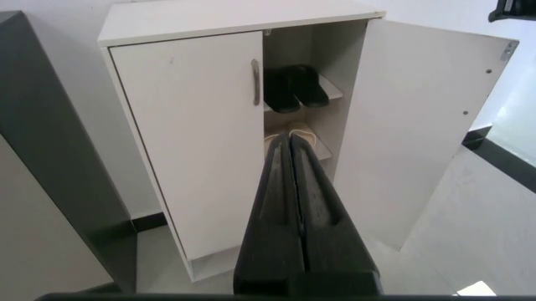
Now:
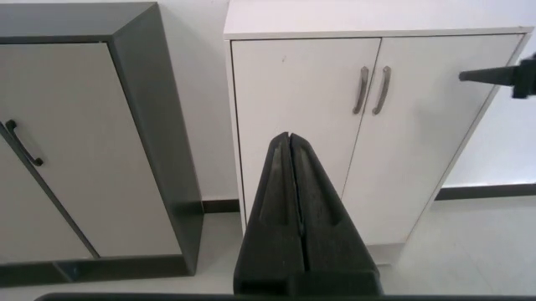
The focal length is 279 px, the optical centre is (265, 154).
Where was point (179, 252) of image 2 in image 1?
[110, 279]
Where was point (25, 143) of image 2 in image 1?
out of view
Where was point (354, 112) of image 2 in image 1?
[255, 104]
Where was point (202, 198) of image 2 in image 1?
[131, 217]
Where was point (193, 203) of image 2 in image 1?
[121, 224]
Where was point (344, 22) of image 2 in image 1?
[226, 19]
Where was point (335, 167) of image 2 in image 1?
[251, 159]
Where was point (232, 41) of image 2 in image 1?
[110, 48]
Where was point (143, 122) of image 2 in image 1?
[27, 147]
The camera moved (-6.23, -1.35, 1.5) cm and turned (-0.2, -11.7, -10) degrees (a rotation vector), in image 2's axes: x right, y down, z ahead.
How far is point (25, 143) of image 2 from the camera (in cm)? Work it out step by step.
Same point in image 1: out of view, so can't triangulate
Depth by eye ~ 55.3 cm
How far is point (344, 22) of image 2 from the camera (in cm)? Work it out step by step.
Same point in image 1: (226, 19)
Lens distortion: small
Corrected for the turn = (226, 19) rotated by (0.2, 11.7, 10) degrees = (307, 18)
Parallax in x = 307 - 344 = -37 px
Pixels from centre = 307 - 265 = 42 px
Depth = (focal length * move right - pixels from centre * move ahead) / parallax = (279 * (-6.23) - 42 * 1.5) / (-37) = (-1738.17 - 63) / (-37) = -1801.17 / (-37) = 48.7 cm
